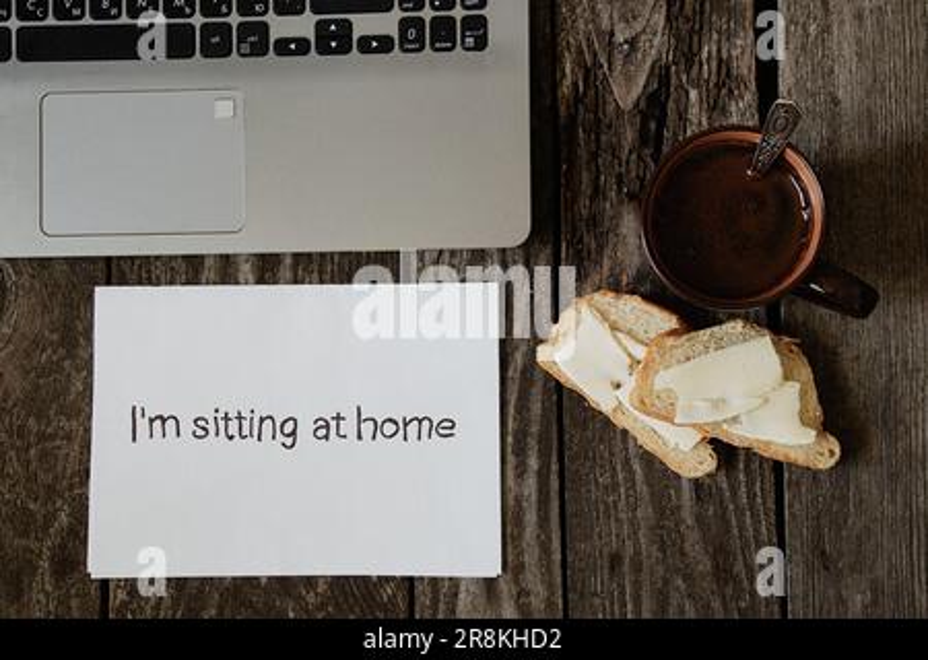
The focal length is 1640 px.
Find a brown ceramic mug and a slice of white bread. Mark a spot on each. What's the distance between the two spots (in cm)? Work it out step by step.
Brown ceramic mug: pixel (743, 229), depth ≈ 81.6 cm
Slice of white bread: pixel (720, 341), depth ≈ 82.5 cm
Offset in the image plane ≈ 5.6 cm
Depth offset = 82.5 - 81.6 = 0.9 cm
Straight-line distance = sqrt(offset in the image plane^2 + depth offset^2) = sqrt(5.6^2 + 0.9^2) = 5.7 cm
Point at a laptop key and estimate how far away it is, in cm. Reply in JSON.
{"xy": [97, 42], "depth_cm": 81.6}
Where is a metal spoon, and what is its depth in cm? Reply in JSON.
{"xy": [776, 137], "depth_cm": 79.4}
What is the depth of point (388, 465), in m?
0.856
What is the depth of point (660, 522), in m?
0.852
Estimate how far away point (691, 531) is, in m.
0.851
